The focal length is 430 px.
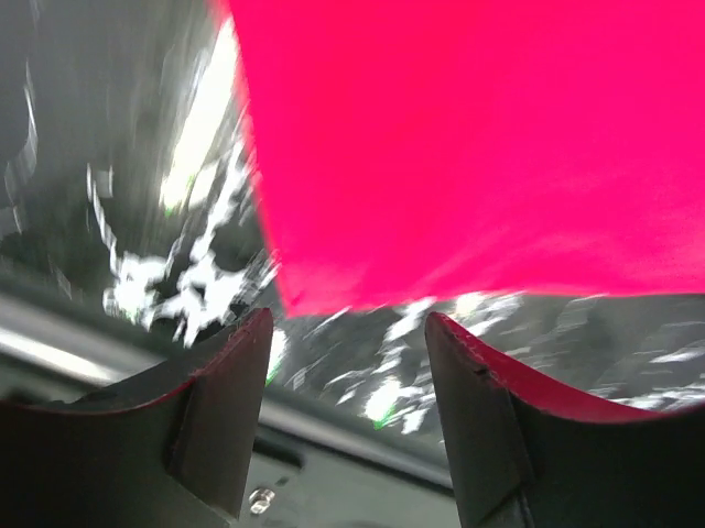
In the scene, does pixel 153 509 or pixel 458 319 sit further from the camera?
pixel 458 319

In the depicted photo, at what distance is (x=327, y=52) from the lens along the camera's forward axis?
0.517 feet

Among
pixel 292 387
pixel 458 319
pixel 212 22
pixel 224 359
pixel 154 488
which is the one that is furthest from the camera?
pixel 292 387

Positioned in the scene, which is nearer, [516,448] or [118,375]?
[516,448]

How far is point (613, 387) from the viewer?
24.6 cm

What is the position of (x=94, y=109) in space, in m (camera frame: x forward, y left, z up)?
(0.165, 0.101, 0.062)

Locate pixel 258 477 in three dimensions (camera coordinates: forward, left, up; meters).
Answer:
(0.268, 0.060, -0.132)

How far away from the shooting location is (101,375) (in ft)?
0.76

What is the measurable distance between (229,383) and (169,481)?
3.3 centimetres

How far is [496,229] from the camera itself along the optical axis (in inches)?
7.64

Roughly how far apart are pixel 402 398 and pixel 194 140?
0.570 feet

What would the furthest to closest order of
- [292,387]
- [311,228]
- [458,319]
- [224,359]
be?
[292,387], [458,319], [311,228], [224,359]

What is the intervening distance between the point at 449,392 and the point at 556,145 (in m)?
0.12

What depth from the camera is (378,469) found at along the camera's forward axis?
279mm

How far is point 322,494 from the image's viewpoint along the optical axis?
287 mm

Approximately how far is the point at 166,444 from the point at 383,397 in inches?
7.43

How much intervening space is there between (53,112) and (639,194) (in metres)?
0.25

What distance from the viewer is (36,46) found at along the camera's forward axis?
15.4 centimetres

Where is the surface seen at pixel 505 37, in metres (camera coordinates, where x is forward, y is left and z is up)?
(0.156, -0.055, 0.085)

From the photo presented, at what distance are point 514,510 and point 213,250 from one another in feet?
0.53

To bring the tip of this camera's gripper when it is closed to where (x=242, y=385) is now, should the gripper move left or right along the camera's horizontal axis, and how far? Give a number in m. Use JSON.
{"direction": "left", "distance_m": 0.028}

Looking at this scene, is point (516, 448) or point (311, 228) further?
point (311, 228)

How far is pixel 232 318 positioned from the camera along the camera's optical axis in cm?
21.6

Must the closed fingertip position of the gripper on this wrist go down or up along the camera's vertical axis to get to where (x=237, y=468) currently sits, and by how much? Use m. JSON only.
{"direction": "down", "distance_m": 0.033}

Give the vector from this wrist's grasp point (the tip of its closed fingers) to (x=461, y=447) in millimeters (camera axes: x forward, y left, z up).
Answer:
(-41, -29, -26)

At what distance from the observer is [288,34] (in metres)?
0.15

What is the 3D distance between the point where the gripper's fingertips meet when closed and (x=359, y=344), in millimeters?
80
